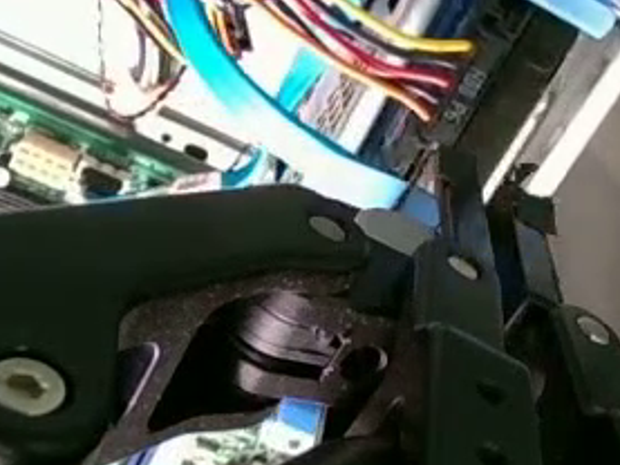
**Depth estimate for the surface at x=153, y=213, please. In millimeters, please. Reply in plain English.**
In this image, the depth of the surface at x=153, y=213 is roughly 100 millimeters.

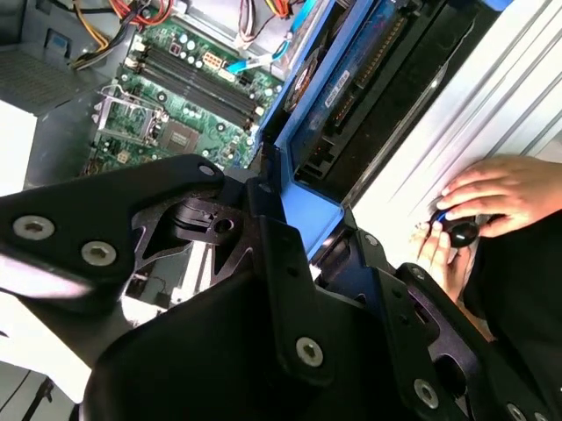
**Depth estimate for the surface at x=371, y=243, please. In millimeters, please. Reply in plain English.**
In this image, the depth of the surface at x=371, y=243 is roughly 125 millimeters.

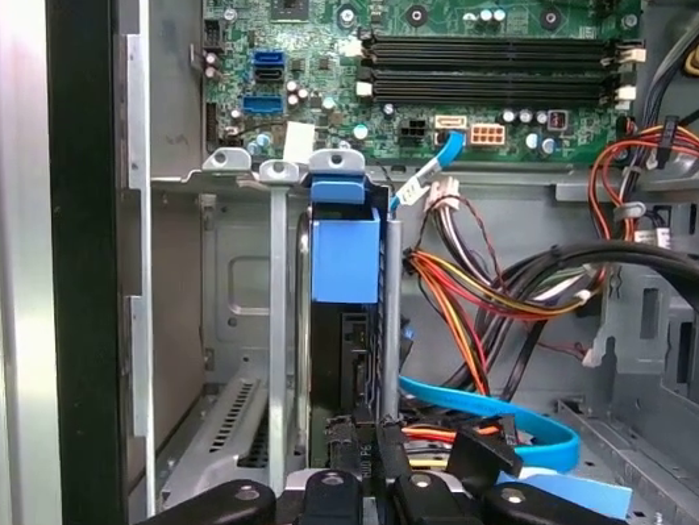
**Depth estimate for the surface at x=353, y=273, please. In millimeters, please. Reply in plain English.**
In this image, the depth of the surface at x=353, y=273 is roughly 166 millimeters.

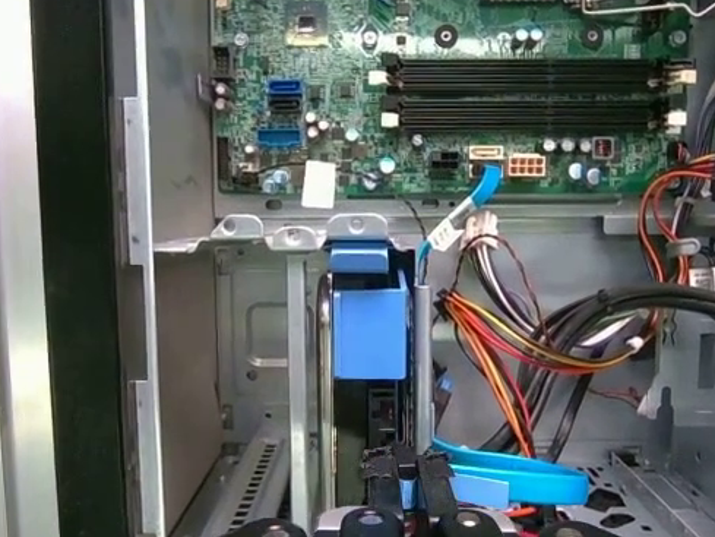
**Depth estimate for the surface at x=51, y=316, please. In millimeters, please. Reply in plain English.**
In this image, the depth of the surface at x=51, y=316 is roughly 153 millimeters.

